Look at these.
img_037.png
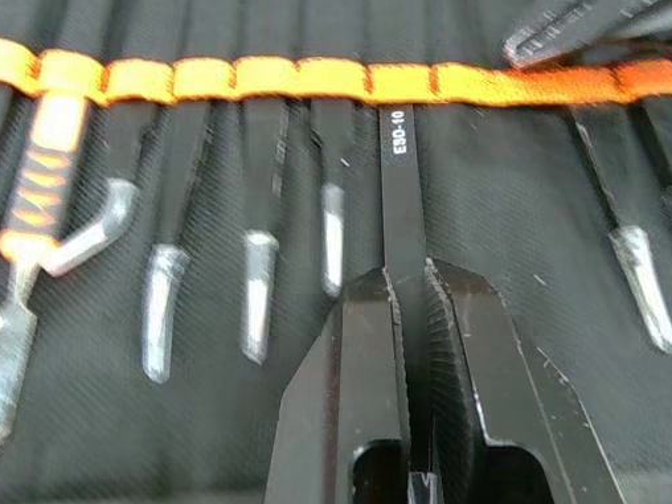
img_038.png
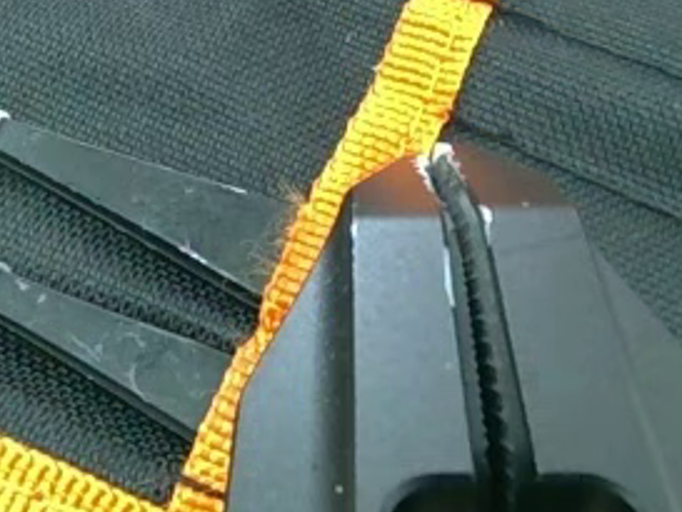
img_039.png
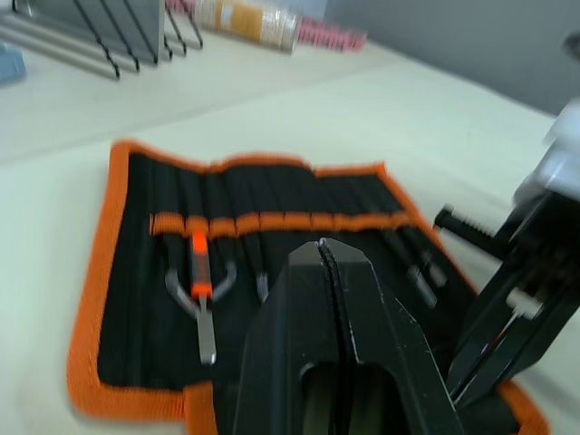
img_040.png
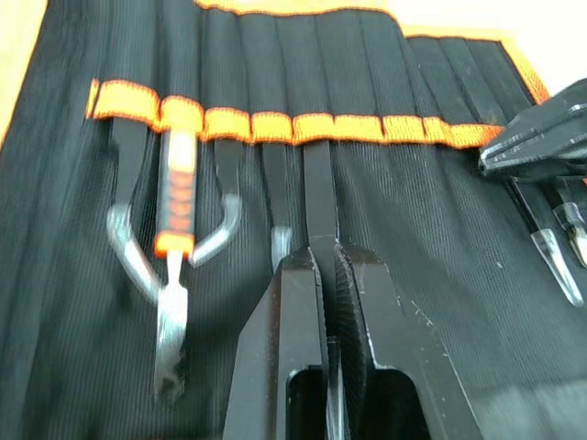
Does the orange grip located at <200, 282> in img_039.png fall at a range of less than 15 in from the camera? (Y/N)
Y
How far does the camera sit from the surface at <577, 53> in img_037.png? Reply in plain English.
The depth is 4.8 in.
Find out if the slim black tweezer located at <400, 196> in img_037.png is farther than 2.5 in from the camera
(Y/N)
Y
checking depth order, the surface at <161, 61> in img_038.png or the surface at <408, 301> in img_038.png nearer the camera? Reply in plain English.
Should be the surface at <408, 301> in img_038.png.
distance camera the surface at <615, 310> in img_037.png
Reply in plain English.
Estimated at 4.2 in.
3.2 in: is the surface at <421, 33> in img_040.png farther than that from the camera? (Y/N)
Y
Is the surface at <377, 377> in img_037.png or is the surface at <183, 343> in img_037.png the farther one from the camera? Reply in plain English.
My answer is the surface at <183, 343> in img_037.png.
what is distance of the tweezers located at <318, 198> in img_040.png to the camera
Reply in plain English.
Its depth is about 4.5 in.
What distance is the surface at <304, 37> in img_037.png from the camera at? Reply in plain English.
Roughly 5.3 in from the viewpoint.
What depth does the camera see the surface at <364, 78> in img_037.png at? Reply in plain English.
5.1 in.
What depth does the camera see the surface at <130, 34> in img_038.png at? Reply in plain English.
The depth is 4.5 in.
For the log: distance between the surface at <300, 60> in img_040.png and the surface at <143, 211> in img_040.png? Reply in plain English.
Around 3.4 in.
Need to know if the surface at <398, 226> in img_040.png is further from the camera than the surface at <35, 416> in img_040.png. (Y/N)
Y
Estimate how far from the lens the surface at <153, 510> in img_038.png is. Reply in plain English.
3.7 in from the camera.
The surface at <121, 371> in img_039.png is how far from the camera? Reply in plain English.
Its depth is about 5.4 in.
